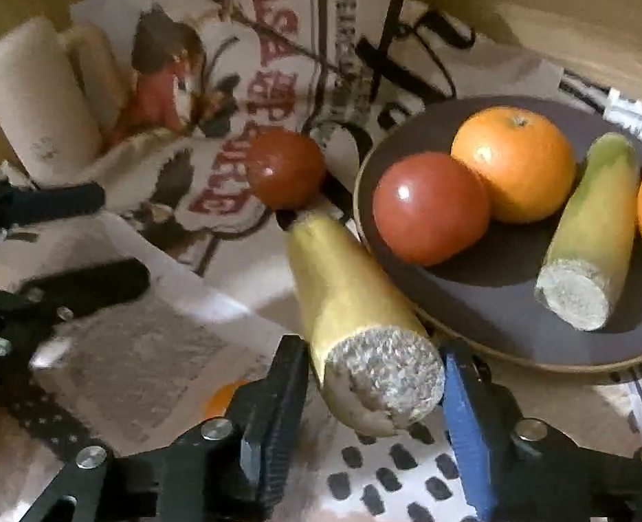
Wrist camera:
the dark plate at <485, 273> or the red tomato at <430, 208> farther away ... The dark plate.
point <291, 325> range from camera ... 19.3 centimeters.
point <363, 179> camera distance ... 21.5 centimeters.
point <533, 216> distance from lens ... 17.9 centimeters.
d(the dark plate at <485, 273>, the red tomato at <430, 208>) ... 4.8 centimeters.
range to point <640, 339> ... 13.5 centimeters.
